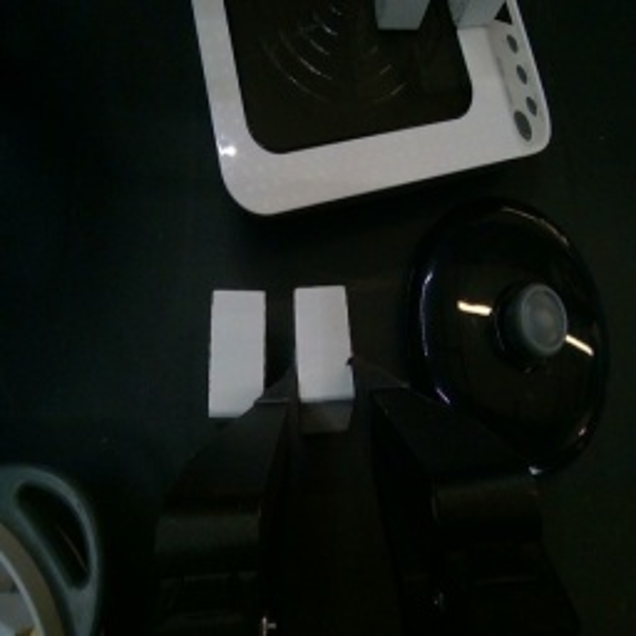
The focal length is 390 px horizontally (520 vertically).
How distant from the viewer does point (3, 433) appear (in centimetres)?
13.8

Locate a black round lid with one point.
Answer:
(517, 324)

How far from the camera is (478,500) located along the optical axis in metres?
0.07

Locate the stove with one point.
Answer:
(376, 90)
